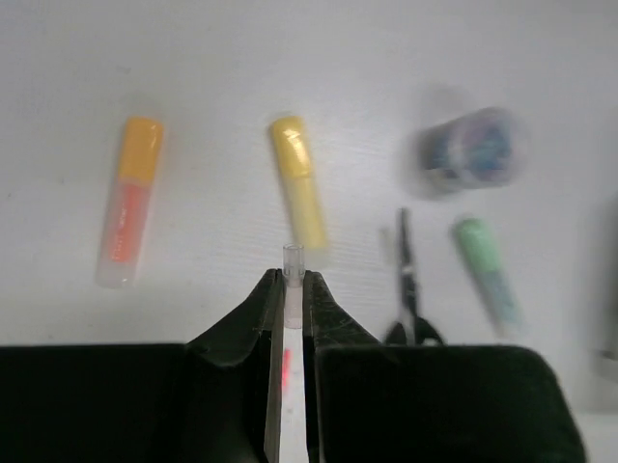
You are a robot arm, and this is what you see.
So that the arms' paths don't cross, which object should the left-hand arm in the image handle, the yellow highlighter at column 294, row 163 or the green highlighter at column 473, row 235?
the yellow highlighter
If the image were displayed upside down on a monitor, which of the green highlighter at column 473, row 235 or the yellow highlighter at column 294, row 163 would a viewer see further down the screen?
the yellow highlighter
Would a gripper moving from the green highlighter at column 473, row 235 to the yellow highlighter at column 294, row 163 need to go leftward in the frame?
yes
